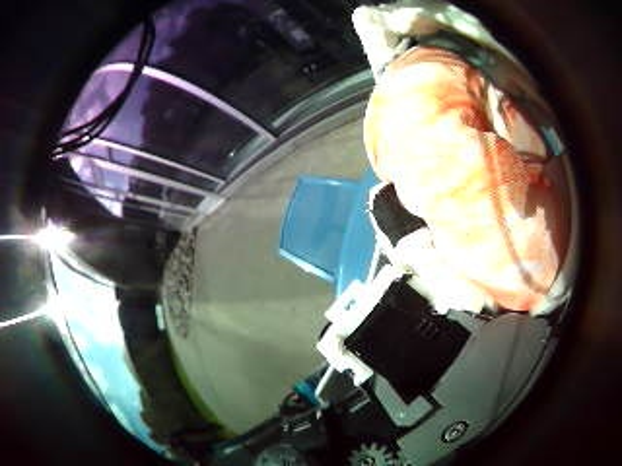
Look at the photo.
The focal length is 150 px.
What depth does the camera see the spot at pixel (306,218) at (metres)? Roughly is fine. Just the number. 0.8
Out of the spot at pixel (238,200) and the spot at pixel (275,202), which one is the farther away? spot at pixel (238,200)
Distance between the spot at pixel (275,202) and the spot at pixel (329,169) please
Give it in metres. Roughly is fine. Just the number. 0.7
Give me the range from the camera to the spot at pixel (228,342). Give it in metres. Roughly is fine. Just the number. 1.9
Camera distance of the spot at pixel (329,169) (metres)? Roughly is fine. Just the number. 1.3
